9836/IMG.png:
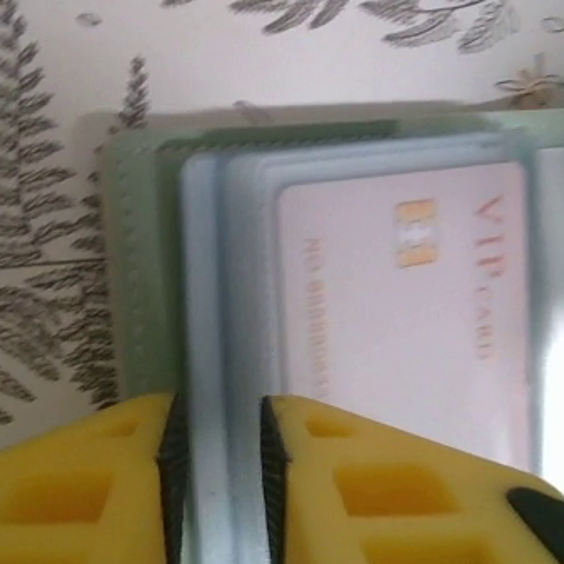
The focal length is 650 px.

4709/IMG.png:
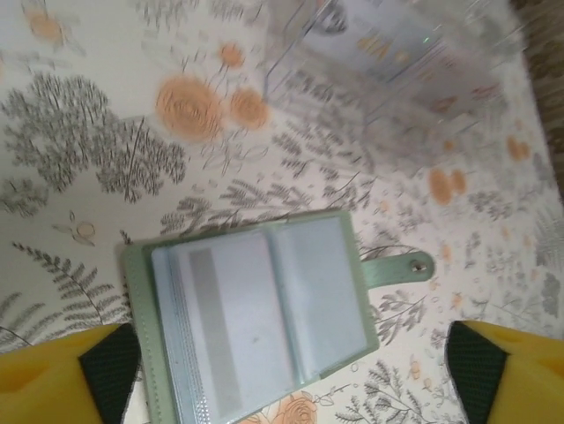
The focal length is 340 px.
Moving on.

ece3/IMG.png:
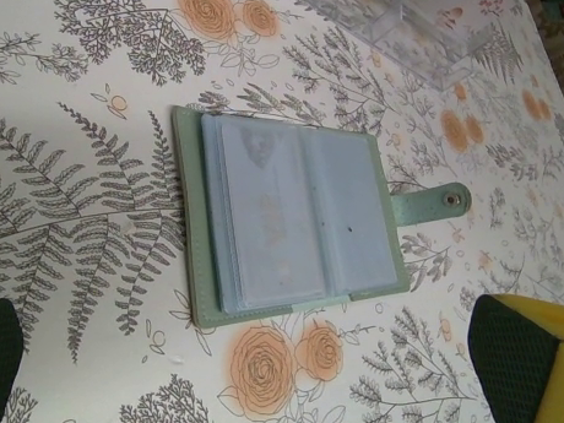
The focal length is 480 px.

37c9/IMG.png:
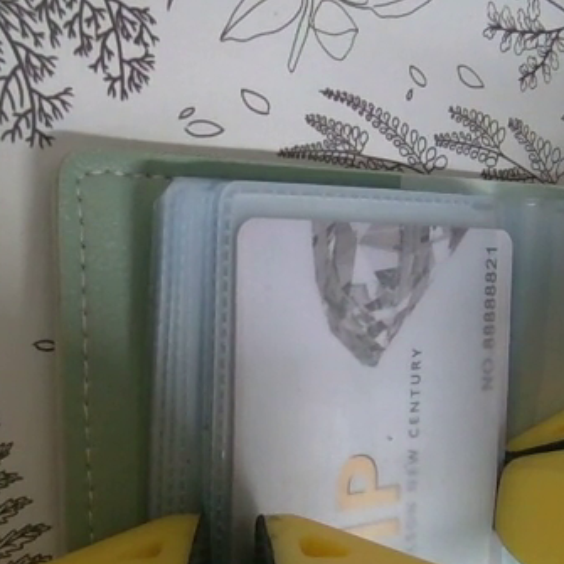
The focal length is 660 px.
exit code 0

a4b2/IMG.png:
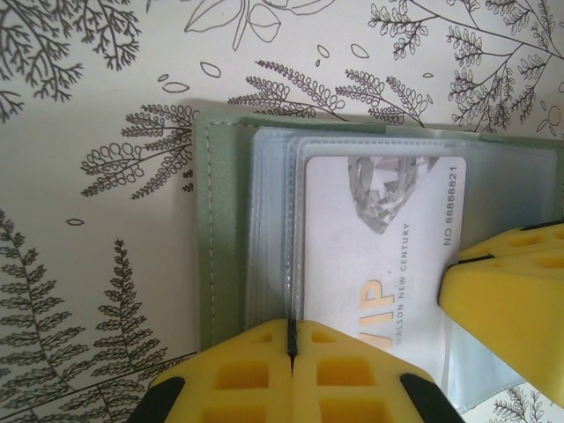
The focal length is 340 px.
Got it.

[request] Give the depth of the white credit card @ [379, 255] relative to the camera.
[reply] 4 in
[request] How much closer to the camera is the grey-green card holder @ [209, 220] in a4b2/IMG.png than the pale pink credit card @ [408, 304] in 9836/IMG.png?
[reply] 1 in
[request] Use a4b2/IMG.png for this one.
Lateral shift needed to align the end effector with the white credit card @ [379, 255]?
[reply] Right 1 in
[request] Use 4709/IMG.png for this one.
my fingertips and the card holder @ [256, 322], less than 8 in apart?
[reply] Yes
